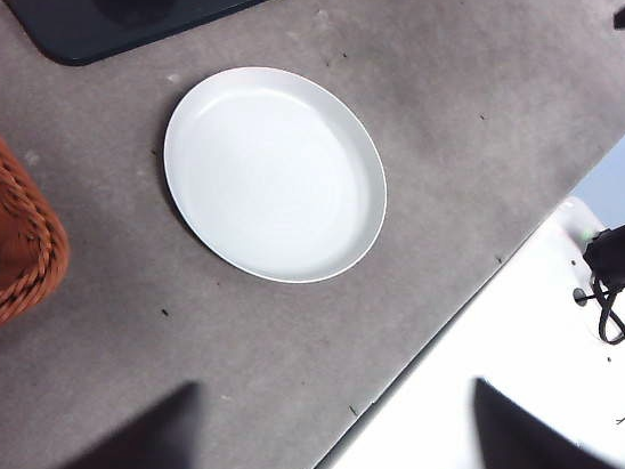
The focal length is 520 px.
For the fingers to line up with the plate located at [274, 164], the hand should shift 2.1 inches left.
From the hand's current position, the wicker basket located at [15, 241] is to the left.
Looking through the camera, the wicker basket located at [15, 241] is about 11.6 inches away.
The plate located at [274, 164] lies at roughly 16.9 inches from the camera.
